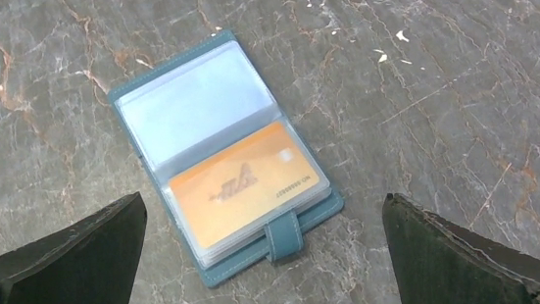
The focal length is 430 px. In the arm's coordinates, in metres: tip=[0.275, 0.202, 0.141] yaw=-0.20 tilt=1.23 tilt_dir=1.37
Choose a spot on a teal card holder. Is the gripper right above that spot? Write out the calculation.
Teal card holder: at (279, 243)
Spot straight below the gripper: (261, 247)
Gap right in the picture ~ 0.011 m
Gap up in the picture ~ 0.000 m
Picture right, in the arm's axes = (cos(yaw), sin(yaw)) = (cos(-0.20), sin(-0.20)) = (0.980, -0.199)
Picture up, in the arm's axes = (-sin(yaw), cos(yaw)) = (0.199, 0.980)
Move = gap right * picture right + gap up * picture up = 0.011 * (0.980, -0.199) + 0.000 * (0.199, 0.980) = (0.011, -0.002) m
Target = tip + move = (0.275, 0.202) + (0.011, -0.002) = (0.286, 0.200) m
Distance to move = sqrt(0.011**2 + (-0.002)**2) = 0.011 m
Lined up (within 0.02 m)? 0.011 < 0.02, so yes
